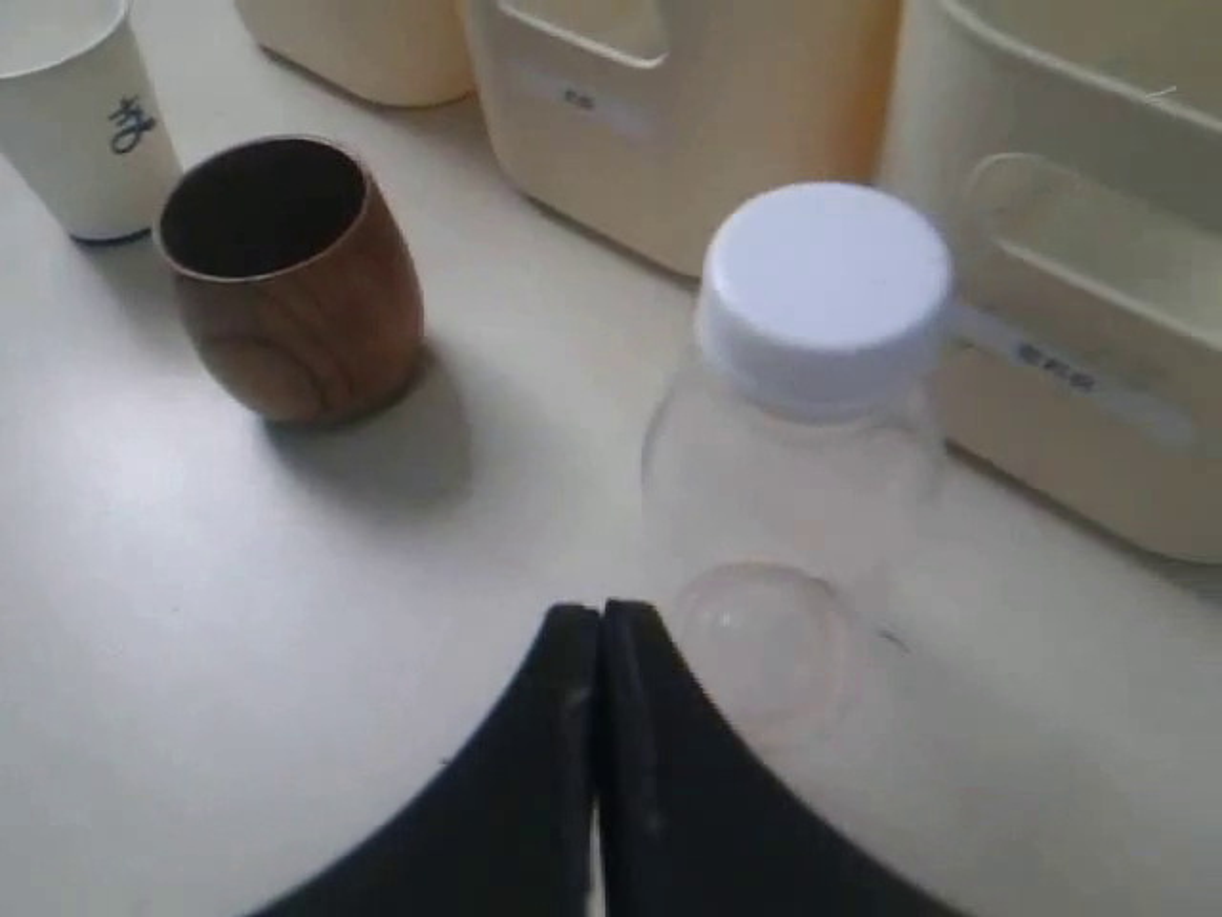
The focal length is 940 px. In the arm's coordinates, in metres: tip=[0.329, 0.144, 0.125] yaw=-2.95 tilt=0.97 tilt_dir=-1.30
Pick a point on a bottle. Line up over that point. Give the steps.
Bottle: pixel (821, 383)
Where the gripper would land: (657, 876)
Error right in the image ~ 0.033 m
Error up in the image ~ 0.045 m
Image right, in the arm's axes = (cos(yaw), sin(yaw)) = (cos(-2.95), sin(-2.95)) = (-0.982, -0.190)
Image up, in the arm's axes = (-sin(yaw), cos(yaw)) = (0.190, -0.982)
Move = error right * image right + error up * image up = 0.033 * (-0.982, -0.190) + 0.045 * (0.190, -0.982) = (-0.024, -0.050) m
New position = tip + move = (0.329, 0.144) + (-0.024, -0.050) = (0.305, 0.094) m
Length of the move = sqrt((-0.024)**2 + (-0.050)**2) = 0.055 m
Lined up already (within 0.02 m)? 0.055 >= 0.02, so no
